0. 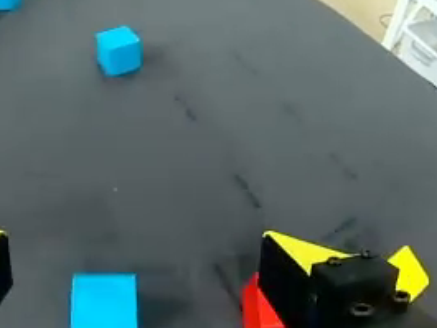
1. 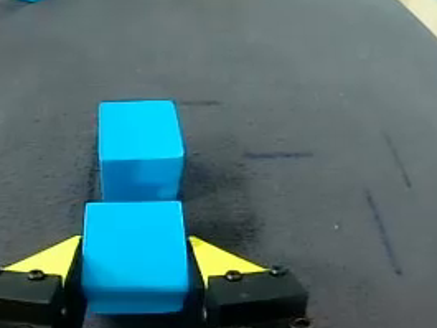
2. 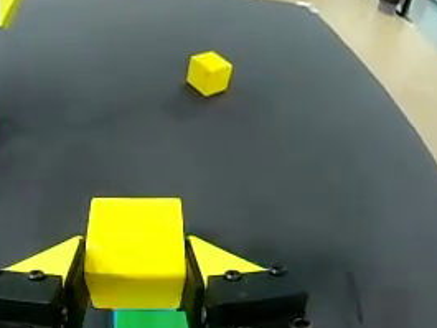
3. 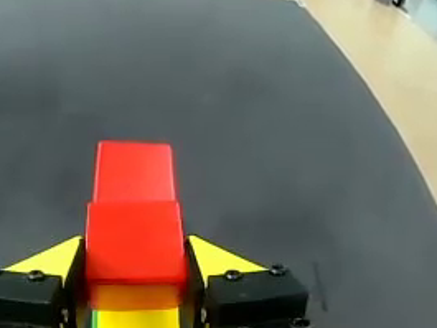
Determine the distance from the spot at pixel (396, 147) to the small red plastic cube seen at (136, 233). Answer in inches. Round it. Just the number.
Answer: 14
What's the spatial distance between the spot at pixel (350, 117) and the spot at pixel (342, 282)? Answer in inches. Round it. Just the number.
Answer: 8
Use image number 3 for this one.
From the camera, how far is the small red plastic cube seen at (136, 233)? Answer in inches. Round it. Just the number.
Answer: 4
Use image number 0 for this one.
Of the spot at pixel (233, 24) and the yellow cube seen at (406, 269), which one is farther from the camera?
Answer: spot at pixel (233, 24)
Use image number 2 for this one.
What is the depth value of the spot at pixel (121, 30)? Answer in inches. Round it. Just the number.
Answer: 16
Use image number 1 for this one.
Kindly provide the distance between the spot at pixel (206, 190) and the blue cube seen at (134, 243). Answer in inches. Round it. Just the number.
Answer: 2
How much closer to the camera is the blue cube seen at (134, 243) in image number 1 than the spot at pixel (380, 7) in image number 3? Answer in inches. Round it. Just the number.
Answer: 129
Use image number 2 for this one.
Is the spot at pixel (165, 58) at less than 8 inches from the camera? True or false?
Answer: false
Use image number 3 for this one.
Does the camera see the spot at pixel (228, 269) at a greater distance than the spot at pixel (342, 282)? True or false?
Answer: false
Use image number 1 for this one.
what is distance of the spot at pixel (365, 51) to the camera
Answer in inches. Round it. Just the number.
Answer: 10
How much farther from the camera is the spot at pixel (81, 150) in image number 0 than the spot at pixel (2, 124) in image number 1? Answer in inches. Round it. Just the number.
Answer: 3
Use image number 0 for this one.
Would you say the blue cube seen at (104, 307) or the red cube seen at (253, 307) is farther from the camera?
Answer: red cube
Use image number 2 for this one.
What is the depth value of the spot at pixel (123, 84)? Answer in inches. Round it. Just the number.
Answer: 13
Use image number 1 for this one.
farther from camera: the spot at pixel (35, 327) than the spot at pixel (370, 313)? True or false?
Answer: false
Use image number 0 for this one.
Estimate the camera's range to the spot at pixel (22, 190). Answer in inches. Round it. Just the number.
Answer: 8
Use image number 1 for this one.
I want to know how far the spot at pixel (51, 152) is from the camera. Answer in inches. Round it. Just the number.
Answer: 6
